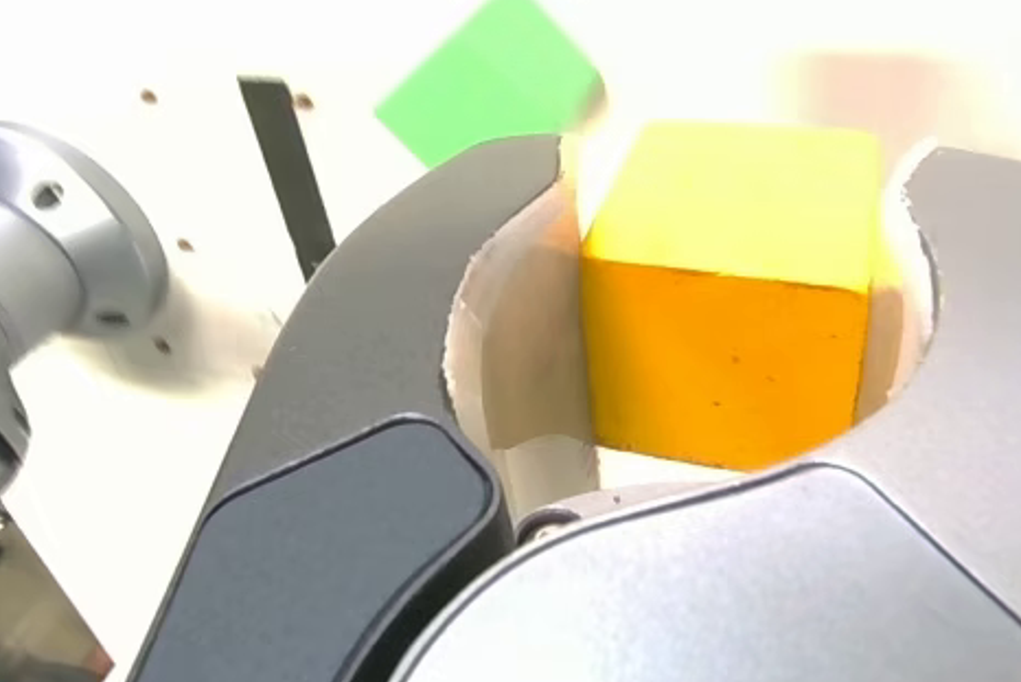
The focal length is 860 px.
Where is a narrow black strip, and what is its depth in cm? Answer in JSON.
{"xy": [268, 101], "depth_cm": 28.9}
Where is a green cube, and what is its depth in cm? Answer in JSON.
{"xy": [507, 75], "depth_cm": 21.6}
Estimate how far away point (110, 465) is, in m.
0.46
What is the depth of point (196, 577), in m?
0.06
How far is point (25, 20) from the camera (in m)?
0.30
